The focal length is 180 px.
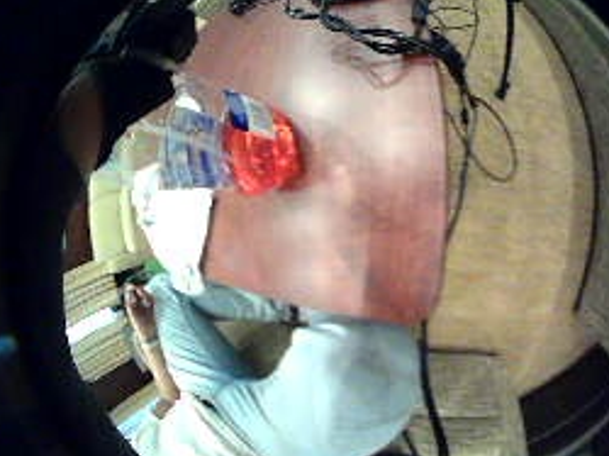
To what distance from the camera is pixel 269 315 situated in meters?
0.633

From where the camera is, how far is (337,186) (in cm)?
17.8

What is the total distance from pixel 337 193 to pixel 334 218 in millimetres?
24

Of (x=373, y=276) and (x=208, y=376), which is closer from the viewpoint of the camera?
(x=373, y=276)

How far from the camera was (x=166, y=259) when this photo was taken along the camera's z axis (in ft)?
1.128

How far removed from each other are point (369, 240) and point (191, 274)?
13.52 inches

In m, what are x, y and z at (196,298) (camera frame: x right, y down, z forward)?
(-0.328, 0.207, 0.484)

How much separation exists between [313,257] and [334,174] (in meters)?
0.092

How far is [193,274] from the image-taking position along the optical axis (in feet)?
1.097

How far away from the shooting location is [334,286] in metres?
0.193

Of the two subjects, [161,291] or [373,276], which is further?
[161,291]

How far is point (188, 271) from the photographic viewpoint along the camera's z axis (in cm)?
33.0

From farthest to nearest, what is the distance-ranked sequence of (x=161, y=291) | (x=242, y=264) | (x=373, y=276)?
(x=161, y=291)
(x=242, y=264)
(x=373, y=276)

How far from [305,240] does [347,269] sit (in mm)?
56

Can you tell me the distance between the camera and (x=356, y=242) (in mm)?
174

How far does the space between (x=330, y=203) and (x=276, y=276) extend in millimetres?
121

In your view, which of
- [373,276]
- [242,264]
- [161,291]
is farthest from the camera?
[161,291]

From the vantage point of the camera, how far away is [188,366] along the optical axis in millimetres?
324

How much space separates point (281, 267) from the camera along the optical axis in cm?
23.0

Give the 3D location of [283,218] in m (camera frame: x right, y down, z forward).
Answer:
(-0.025, -0.012, 0.218)

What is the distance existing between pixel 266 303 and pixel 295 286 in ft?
1.522

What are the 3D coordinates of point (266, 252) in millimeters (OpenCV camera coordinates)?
(-50, 32, 241)
